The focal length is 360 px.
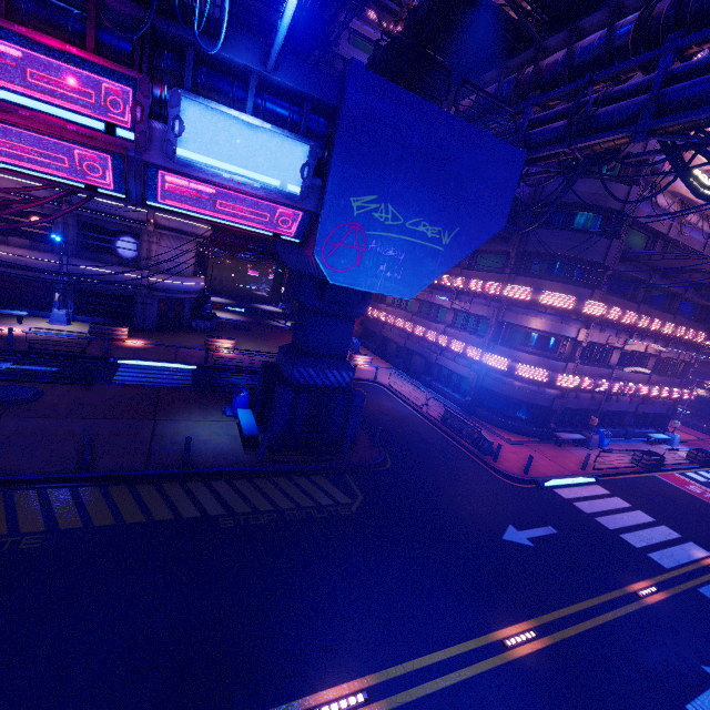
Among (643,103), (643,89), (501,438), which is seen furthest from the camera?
(501,438)

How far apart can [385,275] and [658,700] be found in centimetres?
1304

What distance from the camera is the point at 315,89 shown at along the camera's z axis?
32.3 feet

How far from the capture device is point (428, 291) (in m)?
32.0

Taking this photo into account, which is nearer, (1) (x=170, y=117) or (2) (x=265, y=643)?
(2) (x=265, y=643)

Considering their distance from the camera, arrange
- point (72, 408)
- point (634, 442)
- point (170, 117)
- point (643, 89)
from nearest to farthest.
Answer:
point (170, 117) < point (643, 89) < point (72, 408) < point (634, 442)

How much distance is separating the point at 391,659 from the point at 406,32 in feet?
72.1

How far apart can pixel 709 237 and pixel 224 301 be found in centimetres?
5205

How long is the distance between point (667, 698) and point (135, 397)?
20.6 m

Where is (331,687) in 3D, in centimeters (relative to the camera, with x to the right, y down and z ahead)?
(-48, 666, 712)

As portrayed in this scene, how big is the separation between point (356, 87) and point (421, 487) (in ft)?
47.4

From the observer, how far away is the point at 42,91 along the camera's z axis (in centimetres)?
764

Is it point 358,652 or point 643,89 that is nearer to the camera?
point 358,652

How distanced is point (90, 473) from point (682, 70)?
22.4 m

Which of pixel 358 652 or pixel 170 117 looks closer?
pixel 358 652

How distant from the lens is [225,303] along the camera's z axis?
50.6 m

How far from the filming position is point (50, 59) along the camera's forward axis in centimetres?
748

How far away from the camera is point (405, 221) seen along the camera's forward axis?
39.3 feet

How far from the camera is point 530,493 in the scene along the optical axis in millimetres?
16734

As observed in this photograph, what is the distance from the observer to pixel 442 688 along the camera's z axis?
7.55 metres

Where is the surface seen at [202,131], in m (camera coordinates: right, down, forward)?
(-3.84, -5.62, 8.93)

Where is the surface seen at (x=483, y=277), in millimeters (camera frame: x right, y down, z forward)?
(9367, -5637, 25953)

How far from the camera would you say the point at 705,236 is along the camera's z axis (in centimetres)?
2503
